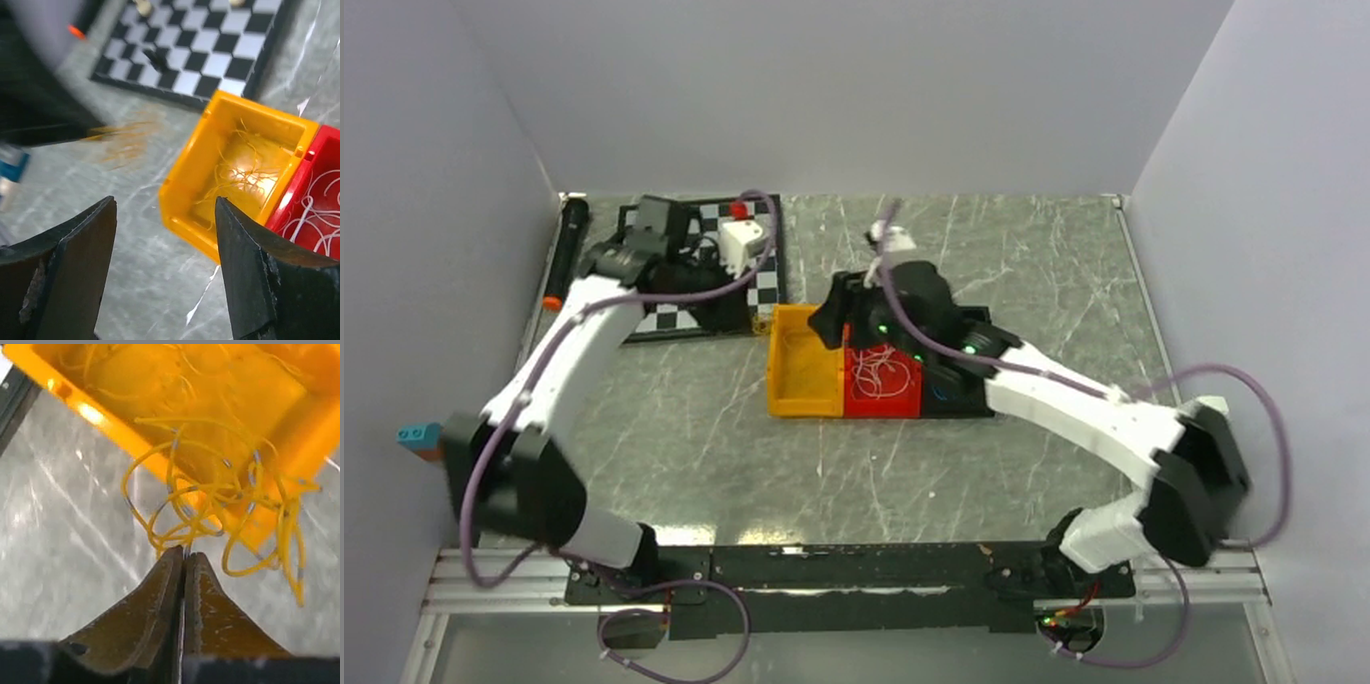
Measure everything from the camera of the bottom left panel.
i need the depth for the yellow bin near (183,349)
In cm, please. The depth is 31.7 centimeters.
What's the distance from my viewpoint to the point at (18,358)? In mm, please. I'd estimate 236 millimeters.
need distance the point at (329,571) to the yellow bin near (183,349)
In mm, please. I'd say 185 millimeters.
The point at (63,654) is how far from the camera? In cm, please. Roughly 3.9 centimeters from the viewpoint.
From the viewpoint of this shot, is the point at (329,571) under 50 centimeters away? yep
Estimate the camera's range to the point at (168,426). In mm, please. Roughly 322 millimeters.
